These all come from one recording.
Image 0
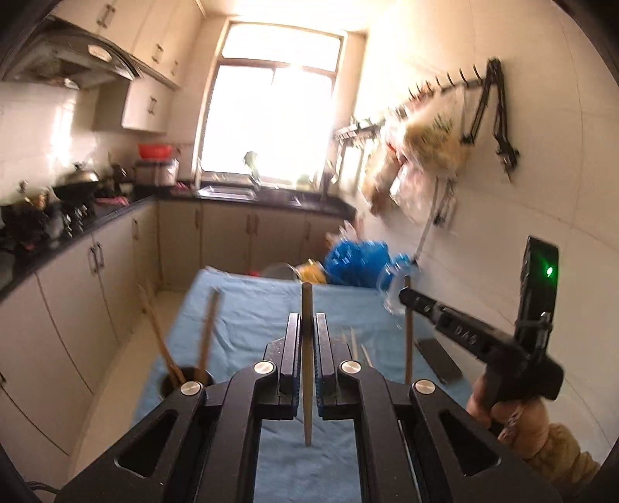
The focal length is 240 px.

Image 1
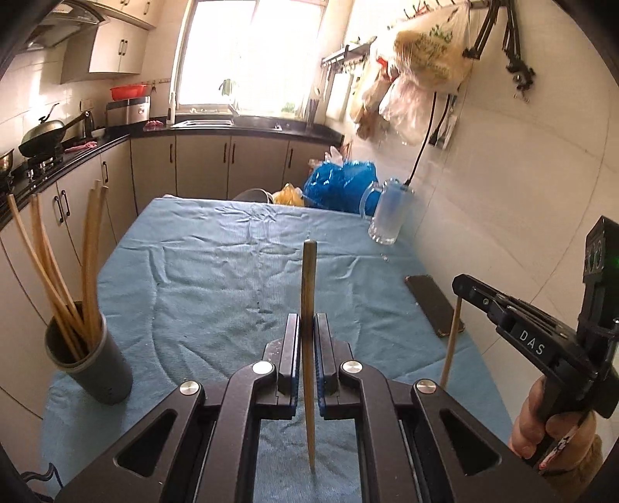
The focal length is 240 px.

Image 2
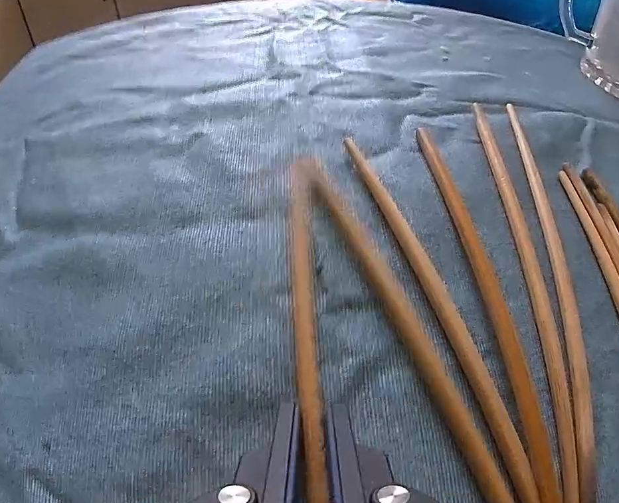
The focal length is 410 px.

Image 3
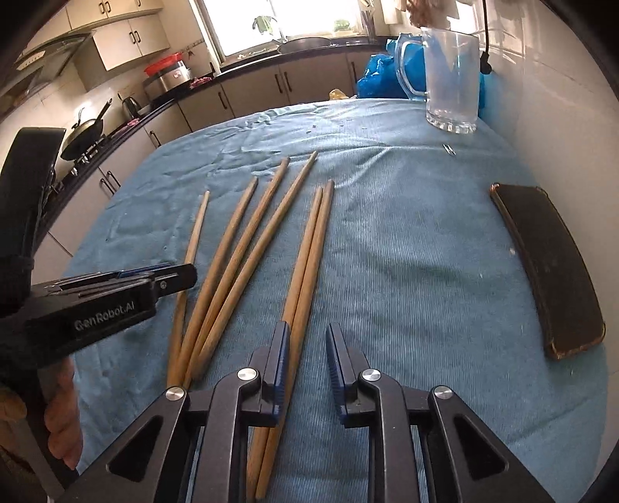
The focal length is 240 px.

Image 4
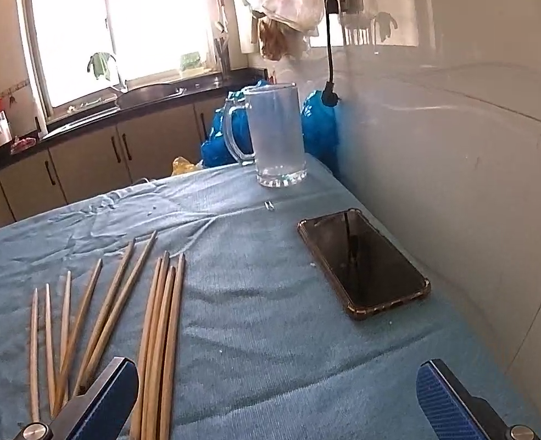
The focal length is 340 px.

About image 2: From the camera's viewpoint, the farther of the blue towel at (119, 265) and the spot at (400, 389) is the blue towel at (119, 265).
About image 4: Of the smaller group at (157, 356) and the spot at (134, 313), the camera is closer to the smaller group at (157, 356).
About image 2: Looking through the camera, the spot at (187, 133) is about 21.8 cm away.
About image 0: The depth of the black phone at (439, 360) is 50.9 cm.
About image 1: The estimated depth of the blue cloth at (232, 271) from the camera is 40.5 cm.
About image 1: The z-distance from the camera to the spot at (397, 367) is 31.2 cm.
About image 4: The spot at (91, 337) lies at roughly 26.3 cm from the camera.
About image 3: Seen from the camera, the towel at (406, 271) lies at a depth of 14.3 cm.
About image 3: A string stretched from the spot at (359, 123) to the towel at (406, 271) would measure 24.9 cm.
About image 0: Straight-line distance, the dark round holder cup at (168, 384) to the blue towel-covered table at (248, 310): 35.2 cm.
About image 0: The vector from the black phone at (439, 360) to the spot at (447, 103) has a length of 82.3 cm.
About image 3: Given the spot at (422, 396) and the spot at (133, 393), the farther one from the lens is the spot at (133, 393).
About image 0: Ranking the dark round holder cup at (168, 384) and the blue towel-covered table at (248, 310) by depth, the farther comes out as the blue towel-covered table.
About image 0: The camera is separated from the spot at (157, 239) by 151.9 cm.
